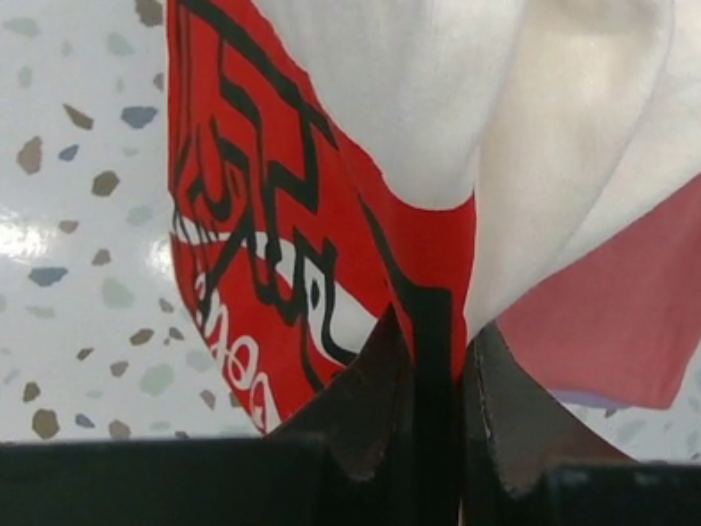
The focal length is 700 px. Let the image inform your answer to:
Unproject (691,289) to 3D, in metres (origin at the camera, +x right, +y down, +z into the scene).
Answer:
(0.195, 0.016, 0.381)

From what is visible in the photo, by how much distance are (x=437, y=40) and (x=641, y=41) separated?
0.028 metres

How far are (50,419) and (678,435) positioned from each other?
41.2cm

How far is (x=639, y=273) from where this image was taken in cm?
37.4

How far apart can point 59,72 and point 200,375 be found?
0.612 ft

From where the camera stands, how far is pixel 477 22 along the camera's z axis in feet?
0.299

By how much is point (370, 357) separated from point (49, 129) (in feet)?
1.124

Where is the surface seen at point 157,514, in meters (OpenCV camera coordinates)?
(-0.009, 0.011, 0.034)

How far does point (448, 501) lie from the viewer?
0.348ft

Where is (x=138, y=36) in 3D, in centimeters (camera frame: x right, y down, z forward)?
(-11.3, -12.2, 38.9)

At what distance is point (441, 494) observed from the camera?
10.5cm

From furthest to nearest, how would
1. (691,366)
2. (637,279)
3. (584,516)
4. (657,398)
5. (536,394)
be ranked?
(691,366)
(657,398)
(637,279)
(536,394)
(584,516)

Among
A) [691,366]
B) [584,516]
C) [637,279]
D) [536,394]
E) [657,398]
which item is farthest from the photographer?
[691,366]

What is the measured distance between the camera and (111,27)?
1.267ft

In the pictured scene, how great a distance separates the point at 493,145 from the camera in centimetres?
10.5

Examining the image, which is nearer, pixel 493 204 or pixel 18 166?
pixel 493 204

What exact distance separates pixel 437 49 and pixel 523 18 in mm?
13

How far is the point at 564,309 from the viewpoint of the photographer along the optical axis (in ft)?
1.226

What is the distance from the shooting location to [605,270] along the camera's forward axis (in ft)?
1.215

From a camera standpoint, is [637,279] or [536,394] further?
[637,279]

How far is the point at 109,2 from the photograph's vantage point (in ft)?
1.257

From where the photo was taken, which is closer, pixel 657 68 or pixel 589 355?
pixel 657 68

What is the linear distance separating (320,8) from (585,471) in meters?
0.092
